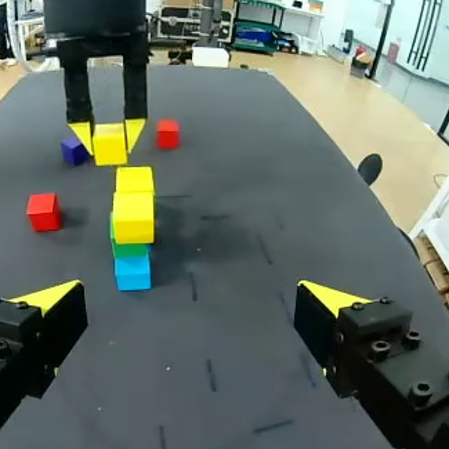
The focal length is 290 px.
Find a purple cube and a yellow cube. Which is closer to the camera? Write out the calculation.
Purple cube: at (73, 151), depth ≈ 36.8 cm
Yellow cube: at (131, 206), depth ≈ 21.6 cm
Comparison: 21.6 < 36.8
Closer: yellow cube
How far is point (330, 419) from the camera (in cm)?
16.5
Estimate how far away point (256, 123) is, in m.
0.520
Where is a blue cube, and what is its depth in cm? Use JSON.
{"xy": [131, 270], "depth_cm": 24.0}
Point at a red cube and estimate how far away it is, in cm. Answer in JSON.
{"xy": [43, 210], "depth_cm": 27.5}
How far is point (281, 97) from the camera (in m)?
0.635
